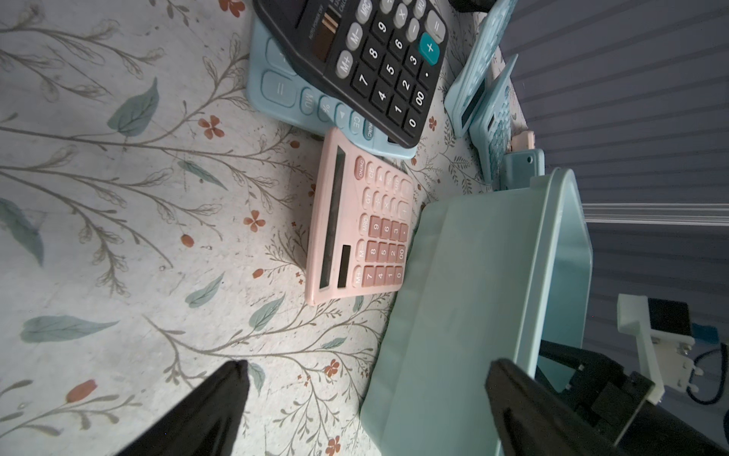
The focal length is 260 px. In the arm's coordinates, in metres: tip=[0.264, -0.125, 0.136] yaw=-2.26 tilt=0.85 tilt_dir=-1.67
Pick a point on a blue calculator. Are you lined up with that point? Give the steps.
Blue calculator: pixel (282, 95)
Going straight down, the gripper lands at: (247, 298)
Error right in the picture ≈ 0.019 m
Error up in the picture ≈ 0.133 m
Picture right, in the arm's axes = (cos(yaw), sin(yaw)) = (cos(-2.26), sin(-2.26)) = (-0.636, -0.772)
Picture up, in the arm's axes = (-sin(yaw), cos(yaw)) = (0.772, -0.636)
Move = error right × picture right + error up × picture up = 0.019 × (-0.636, -0.772) + 0.133 × (0.772, -0.636) = (0.091, -0.099) m
Target = tip + move = (0.264, -0.125) + (0.091, -0.099) = (0.355, -0.224) m
Distance to move = √(0.091² + (-0.099)²) = 0.134 m
Lined up (within 0.02 m)? 0.134 ≥ 0.02, so no
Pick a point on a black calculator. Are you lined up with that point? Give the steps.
Black calculator: pixel (365, 49)
Going straight down, the gripper lands at: (247, 298)
Error right in the picture ≈ 0.063 m
Error up in the picture ≈ 0.164 m
Picture right, in the arm's axes = (cos(yaw), sin(yaw)) = (cos(-2.26), sin(-2.26)) = (-0.636, -0.772)
Picture up, in the arm's axes = (-sin(yaw), cos(yaw)) = (0.772, -0.636)
Move = error right × picture right + error up × picture up = 0.063 × (-0.636, -0.772) + 0.164 × (0.772, -0.636) = (0.087, -0.153) m
Target = tip + move = (0.264, -0.125) + (0.087, -0.153) = (0.351, -0.278) m
Distance to move = √(0.087² + (-0.153)²) = 0.176 m
Lined up (within 0.02 m)? 0.176 ≥ 0.02, so no
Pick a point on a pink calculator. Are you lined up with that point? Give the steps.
Pink calculator: pixel (363, 200)
Going straight down, the gripper lands at: (247, 298)
Error right in the picture ≈ 0.088 m
Error up in the picture ≈ 0.068 m
Picture right, in the arm's axes = (cos(yaw), sin(yaw)) = (cos(-2.26), sin(-2.26)) = (-0.636, -0.772)
Picture up, in the arm's axes = (-sin(yaw), cos(yaw)) = (0.772, -0.636)
Move = error right × picture right + error up × picture up = 0.088 × (-0.636, -0.772) + 0.068 × (0.772, -0.636) = (-0.003, -0.111) m
Target = tip + move = (0.264, -0.125) + (-0.003, -0.111) = (0.261, -0.236) m
Distance to move = √((-0.003)² + (-0.111)²) = 0.111 m
Lined up (within 0.02 m)? 0.111 ≥ 0.02, so no
